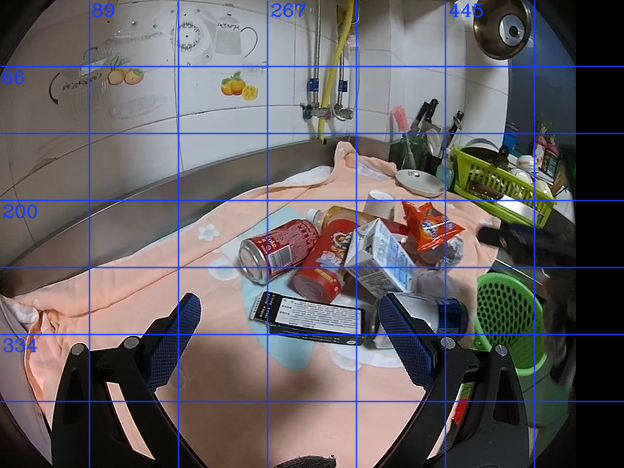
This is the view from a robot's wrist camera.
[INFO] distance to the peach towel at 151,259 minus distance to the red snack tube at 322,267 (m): 0.055
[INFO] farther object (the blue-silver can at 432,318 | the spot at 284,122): spot at 284,122
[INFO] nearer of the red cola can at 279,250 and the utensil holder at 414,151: red cola can
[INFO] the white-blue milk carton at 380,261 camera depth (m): 0.218
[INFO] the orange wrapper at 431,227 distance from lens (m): 0.267
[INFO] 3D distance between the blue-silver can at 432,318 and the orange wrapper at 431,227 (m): 0.139
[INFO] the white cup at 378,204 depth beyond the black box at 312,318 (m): 0.120
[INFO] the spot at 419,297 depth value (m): 0.203
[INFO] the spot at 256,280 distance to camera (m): 0.291
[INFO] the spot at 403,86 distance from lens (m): 0.697
